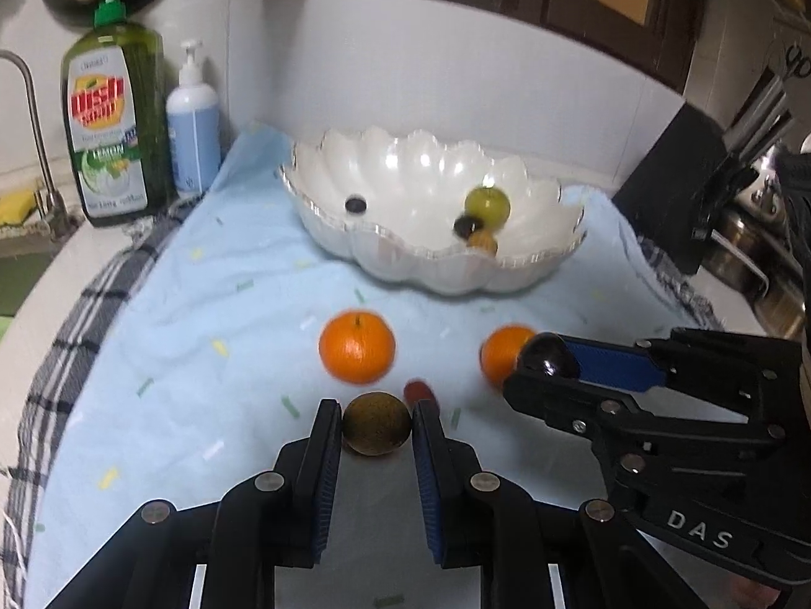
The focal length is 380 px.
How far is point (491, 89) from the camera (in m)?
0.414
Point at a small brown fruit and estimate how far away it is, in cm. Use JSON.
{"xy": [375, 419], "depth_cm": 11.7}
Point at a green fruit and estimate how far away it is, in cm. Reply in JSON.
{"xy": [489, 206], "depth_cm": 35.5}
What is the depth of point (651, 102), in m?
0.422
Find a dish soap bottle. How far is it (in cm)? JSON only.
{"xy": [193, 102], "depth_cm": 31.7}
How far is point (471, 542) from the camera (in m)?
0.066
